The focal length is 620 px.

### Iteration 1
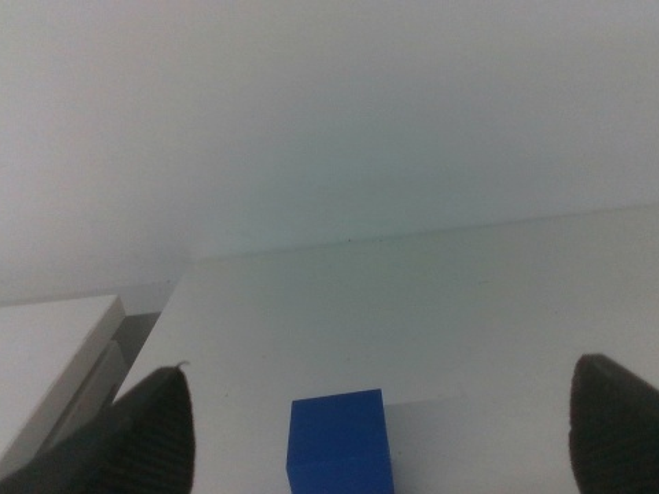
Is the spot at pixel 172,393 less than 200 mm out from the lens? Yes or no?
Yes.
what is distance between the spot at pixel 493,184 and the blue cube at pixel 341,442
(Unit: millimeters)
About 377 mm, straight-line.
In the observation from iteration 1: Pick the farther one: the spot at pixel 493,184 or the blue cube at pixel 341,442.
The spot at pixel 493,184, I'd say.
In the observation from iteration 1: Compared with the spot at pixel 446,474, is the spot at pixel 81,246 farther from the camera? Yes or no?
Yes.

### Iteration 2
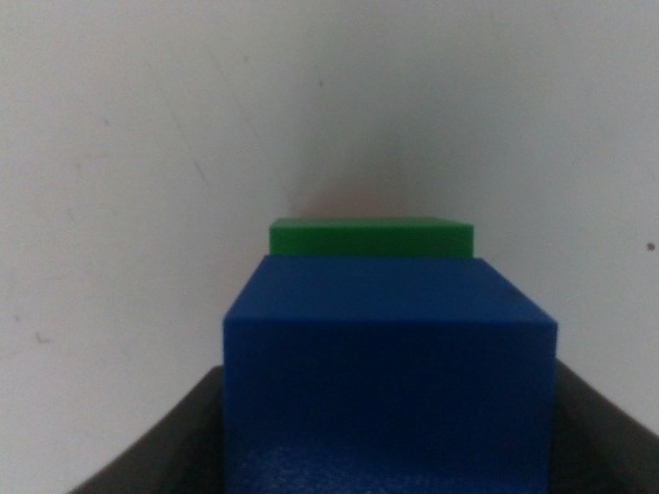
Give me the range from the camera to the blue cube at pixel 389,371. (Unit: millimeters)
112 mm.
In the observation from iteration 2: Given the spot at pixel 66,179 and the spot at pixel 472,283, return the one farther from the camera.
Farther: the spot at pixel 66,179
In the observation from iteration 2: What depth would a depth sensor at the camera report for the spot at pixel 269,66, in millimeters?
It's 240 mm away.

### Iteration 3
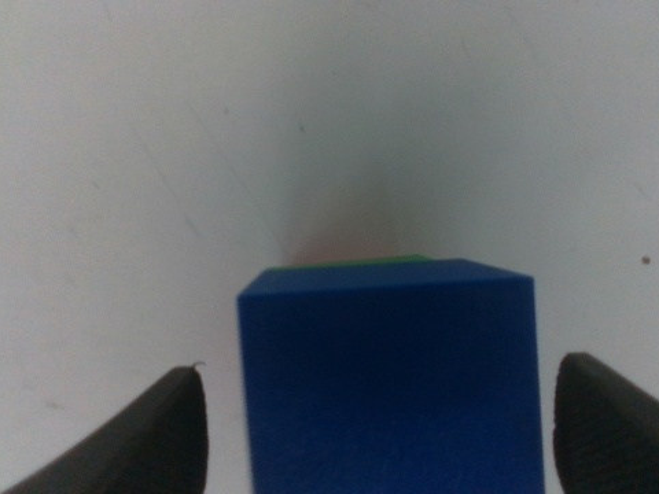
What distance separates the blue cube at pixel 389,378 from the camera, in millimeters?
Maybe 135 mm.
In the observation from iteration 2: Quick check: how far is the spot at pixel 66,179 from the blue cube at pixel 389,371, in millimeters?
~180 mm
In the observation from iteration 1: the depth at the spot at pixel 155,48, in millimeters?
The spot at pixel 155,48 sits about 571 mm away.
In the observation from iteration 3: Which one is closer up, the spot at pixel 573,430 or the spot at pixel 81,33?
That's the spot at pixel 573,430.
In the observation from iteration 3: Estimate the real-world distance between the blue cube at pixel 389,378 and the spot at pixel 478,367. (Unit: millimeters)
Somewhere around 21 mm.
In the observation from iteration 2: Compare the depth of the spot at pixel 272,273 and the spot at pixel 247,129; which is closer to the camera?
It's the spot at pixel 272,273.
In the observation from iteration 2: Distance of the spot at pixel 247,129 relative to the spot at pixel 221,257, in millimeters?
It comes to 51 mm.
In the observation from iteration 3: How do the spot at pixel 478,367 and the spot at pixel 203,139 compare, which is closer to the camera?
The spot at pixel 478,367, it seems.
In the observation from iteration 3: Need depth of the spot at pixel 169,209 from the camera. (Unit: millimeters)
That's 246 mm.
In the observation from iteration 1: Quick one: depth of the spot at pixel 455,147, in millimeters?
It's 598 mm away.
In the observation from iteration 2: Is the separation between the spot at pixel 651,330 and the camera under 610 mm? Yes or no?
Yes.
